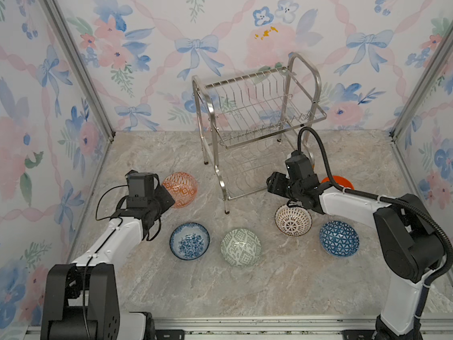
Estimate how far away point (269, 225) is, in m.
0.968
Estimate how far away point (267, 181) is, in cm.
96.9
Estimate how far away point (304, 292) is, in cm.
84.2
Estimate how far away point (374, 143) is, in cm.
119.8
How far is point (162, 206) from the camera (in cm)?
81.8
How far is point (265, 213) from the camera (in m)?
1.001
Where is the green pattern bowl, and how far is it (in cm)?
(245, 252), 90.3 cm
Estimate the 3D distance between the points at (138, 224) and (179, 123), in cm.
67.7
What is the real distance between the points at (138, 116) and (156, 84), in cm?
18.8
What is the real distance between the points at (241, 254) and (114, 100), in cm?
74.6
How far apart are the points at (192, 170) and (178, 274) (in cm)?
38.5
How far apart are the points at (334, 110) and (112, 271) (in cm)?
99.4
